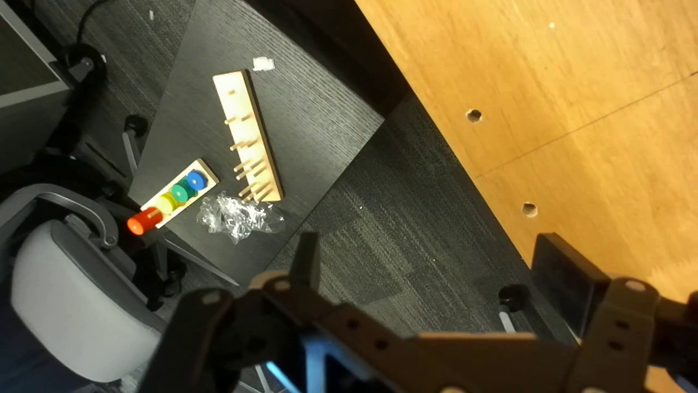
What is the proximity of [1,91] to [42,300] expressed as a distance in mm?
546

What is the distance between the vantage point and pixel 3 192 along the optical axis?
1.289 m

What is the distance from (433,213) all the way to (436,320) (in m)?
0.415

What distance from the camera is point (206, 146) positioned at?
0.682 meters

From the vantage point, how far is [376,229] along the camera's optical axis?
49.24 inches

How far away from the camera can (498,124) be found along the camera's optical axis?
0.873 feet

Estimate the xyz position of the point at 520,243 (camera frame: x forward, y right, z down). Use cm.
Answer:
(30.2, 12.8, 3.4)

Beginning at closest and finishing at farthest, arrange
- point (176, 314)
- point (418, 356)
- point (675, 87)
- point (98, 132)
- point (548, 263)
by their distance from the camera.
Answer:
point (418, 356)
point (176, 314)
point (548, 263)
point (675, 87)
point (98, 132)

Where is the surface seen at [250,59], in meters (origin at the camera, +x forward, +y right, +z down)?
(0.580, -0.145, -0.201)

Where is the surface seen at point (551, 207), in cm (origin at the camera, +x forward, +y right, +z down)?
(28.1, 14.1, 0.6)

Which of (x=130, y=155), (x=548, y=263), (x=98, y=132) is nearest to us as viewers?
(x=548, y=263)

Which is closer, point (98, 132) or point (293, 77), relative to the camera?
point (293, 77)

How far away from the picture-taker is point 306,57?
55.1 cm

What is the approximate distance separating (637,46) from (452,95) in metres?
0.102

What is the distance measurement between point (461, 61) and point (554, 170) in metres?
0.096

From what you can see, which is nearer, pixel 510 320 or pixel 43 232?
pixel 43 232

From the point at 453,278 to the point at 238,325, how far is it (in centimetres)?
120.0

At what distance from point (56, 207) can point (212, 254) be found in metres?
0.523

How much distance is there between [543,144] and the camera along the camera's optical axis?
0.860 feet

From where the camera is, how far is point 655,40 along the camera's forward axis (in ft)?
0.713

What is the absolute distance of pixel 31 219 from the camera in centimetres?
100.7

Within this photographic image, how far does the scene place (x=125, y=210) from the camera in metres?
1.470

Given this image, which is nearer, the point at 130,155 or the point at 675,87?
the point at 675,87
